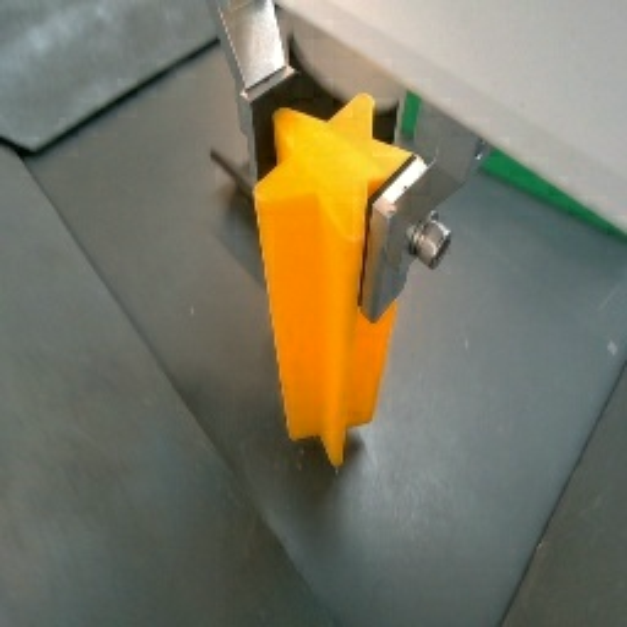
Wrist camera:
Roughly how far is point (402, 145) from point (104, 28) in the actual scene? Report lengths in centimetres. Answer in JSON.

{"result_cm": 34.5}

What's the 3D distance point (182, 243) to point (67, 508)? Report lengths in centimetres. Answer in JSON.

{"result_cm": 20.2}

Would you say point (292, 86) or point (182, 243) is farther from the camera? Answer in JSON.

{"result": "point (182, 243)"}

